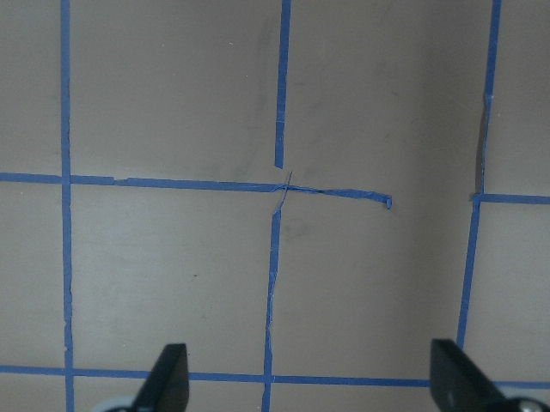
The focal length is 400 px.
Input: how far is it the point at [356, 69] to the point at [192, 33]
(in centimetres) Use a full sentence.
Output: The Euclidean distance from the point at [356, 69] to the point at [192, 33] measures 18.7 cm.
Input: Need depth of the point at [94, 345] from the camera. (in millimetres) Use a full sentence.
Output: The z-distance from the camera to the point at [94, 345] is 486 mm.
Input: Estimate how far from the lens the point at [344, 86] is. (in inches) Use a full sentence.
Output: The distance from the camera to the point at [344, 86] is 17.8 in.
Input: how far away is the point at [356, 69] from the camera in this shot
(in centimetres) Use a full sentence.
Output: The camera is separated from the point at [356, 69] by 45.0 cm.
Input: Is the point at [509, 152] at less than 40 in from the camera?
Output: Yes
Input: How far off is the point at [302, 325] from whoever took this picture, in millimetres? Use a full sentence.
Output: The point at [302, 325] lies at roughly 488 mm from the camera.
